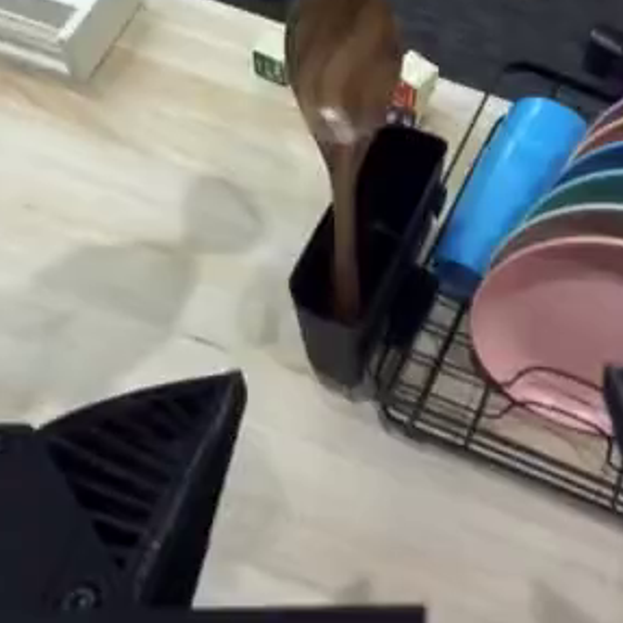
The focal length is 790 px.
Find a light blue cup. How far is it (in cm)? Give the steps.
Location: (541, 131)
Endpoints: (442, 290), (558, 104)
Size in pixels = sqrt((558 - 442)^2 + (290 - 104)^2) = 219 px
Real size ≈ 16.4 cm
Depth = focal length * real size / size in pixels = 790 * 16.4 / 219 = 59.2 cm
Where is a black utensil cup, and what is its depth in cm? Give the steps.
Location: (400, 194)
Endpoints: (315, 373), (442, 140)
Size in pixels = sqrt((442 - 315)^2 + (373 - 140)^2) = 265 px
Real size ≈ 17.6 cm
Depth = focal length * real size / size in pixels = 790 * 17.6 / 265 = 52.5 cm
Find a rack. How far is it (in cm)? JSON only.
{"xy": [443, 407], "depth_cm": 57.8}
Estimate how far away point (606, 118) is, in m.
0.548
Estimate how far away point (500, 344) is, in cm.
55.4
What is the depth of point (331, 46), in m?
0.459
